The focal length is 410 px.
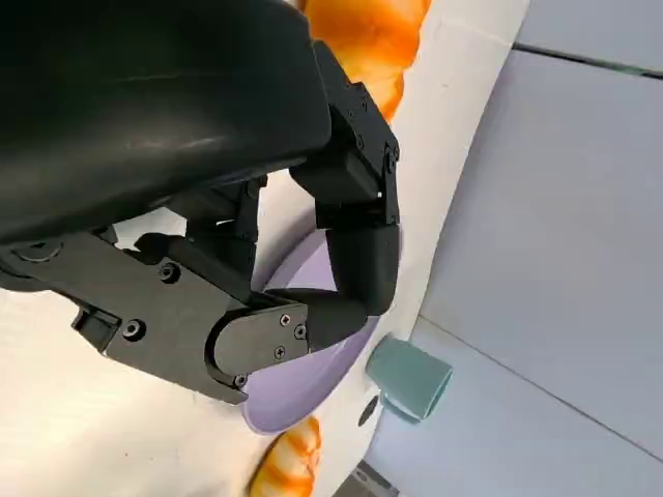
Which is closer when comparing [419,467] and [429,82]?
[429,82]

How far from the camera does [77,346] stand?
18.0 centimetres

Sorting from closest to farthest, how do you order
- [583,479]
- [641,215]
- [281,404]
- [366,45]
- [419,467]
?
1. [366,45]
2. [281,404]
3. [641,215]
4. [583,479]
5. [419,467]

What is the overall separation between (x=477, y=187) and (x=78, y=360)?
46.8 centimetres

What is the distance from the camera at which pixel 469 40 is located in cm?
37.5

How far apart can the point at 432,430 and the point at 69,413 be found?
1.905ft

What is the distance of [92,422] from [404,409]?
390mm

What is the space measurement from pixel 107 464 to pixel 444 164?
411 mm

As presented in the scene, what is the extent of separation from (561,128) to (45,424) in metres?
0.514

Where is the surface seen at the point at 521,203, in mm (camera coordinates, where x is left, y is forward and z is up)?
(-224, 494, 57)

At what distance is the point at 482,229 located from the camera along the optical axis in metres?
0.530

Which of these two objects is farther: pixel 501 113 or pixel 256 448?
pixel 501 113

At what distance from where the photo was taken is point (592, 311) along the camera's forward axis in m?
0.477

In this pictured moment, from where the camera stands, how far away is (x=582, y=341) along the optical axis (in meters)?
0.491

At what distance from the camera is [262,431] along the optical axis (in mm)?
306

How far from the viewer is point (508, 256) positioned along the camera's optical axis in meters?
0.520

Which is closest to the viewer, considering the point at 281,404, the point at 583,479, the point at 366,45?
the point at 366,45

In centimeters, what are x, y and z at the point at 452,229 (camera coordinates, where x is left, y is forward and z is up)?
(-15.6, 55.5, 2.8)

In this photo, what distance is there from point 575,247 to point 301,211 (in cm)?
35.8

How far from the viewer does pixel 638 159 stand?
1.366ft

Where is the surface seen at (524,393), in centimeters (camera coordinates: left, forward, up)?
(-25.4, 55.0, -19.6)

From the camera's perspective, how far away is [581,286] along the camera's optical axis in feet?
1.566
